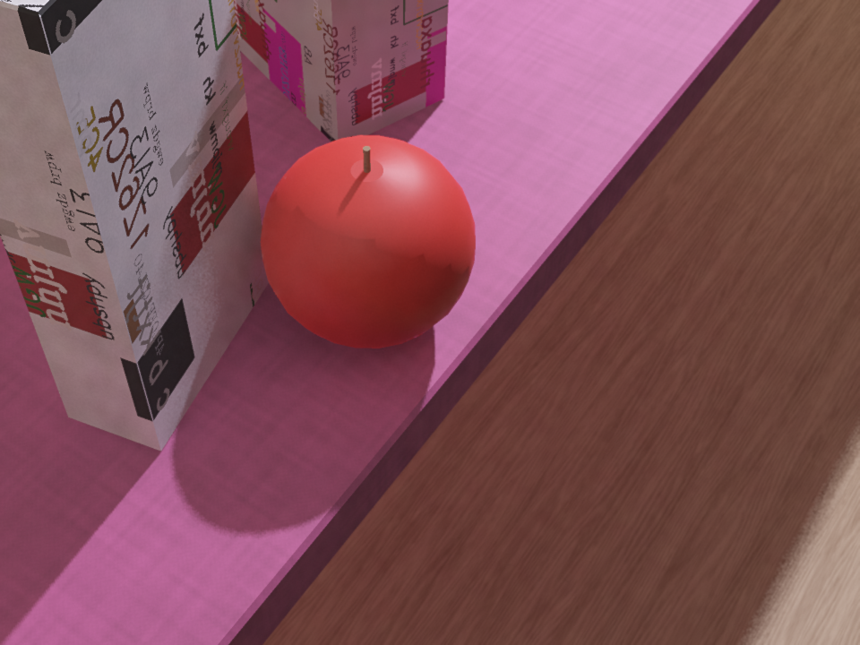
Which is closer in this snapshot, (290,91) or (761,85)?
(290,91)

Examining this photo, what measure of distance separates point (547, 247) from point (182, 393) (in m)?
0.160

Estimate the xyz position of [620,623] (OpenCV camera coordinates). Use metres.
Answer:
(0.198, 0.312, 1.245)

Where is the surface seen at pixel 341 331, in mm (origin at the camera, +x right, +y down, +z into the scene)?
(-31, 3, 419)

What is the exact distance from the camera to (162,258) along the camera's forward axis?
0.376 m

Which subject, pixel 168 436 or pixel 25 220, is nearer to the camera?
pixel 25 220

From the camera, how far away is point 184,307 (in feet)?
1.320

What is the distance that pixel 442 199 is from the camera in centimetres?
41.4

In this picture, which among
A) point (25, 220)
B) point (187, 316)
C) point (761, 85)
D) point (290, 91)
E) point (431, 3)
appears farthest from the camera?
point (761, 85)

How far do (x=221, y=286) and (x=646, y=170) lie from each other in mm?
1312

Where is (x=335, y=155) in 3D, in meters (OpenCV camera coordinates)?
(-0.033, -0.058, 0.417)

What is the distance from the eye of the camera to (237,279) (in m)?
0.440

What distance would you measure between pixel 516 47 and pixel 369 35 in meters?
0.106

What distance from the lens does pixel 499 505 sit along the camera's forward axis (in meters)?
1.329

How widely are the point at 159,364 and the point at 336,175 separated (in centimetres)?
8.7

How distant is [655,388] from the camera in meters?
1.434

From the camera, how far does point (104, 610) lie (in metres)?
0.384

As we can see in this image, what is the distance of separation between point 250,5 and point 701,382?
102.3cm

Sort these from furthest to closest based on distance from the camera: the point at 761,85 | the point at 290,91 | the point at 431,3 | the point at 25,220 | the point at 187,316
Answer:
the point at 761,85, the point at 290,91, the point at 431,3, the point at 187,316, the point at 25,220

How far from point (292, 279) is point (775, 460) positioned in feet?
3.521

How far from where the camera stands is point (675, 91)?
1.804 feet

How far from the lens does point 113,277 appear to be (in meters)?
0.349
